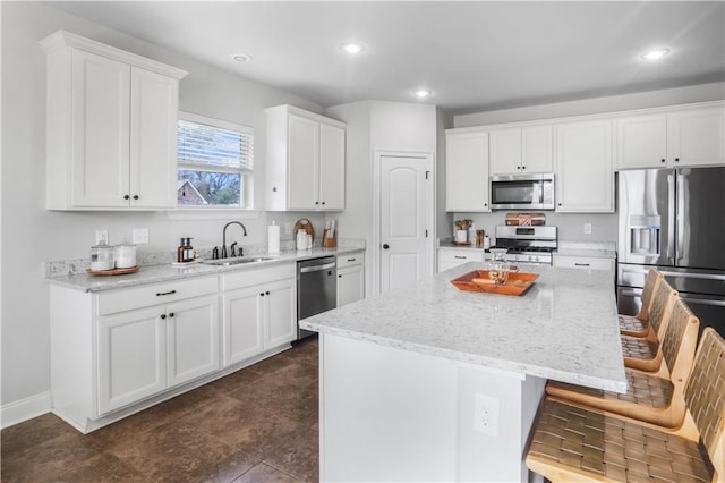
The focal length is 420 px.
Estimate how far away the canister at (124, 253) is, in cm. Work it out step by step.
Edges: (126, 242), (126, 268)
True size: about 18.0 cm
Size in pixels = 268 - 242 = 26 px
Depth = focal length * true size / size in pixels = 420 * 18.0 / 26 = 290.8 cm
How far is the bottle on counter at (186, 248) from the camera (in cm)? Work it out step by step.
Edges: (185, 237), (185, 262)
True size: about 20.6 cm
Size in pixels = 262 - 237 = 25 px
Depth = focal length * true size / size in pixels = 420 * 20.6 / 25 = 346.1 cm
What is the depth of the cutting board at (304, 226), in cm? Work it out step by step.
Edges: (298, 219), (312, 242)
True size: about 30.6 cm
Size in pixels = sqrt((312 - 298)^2 + (242 - 219)^2) = 27 px
Depth = focal length * true size / size in pixels = 420 * 30.6 / 27 = 476.0 cm
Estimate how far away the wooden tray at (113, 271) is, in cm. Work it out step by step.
Edges: (88, 273), (139, 269)
True size: about 34.2 cm
Size in pixels = sqrt((139 - 88)^2 + (273 - 269)^2) = 51 px
Depth = focal length * true size / size in pixels = 420 * 34.2 / 51 = 281.6 cm
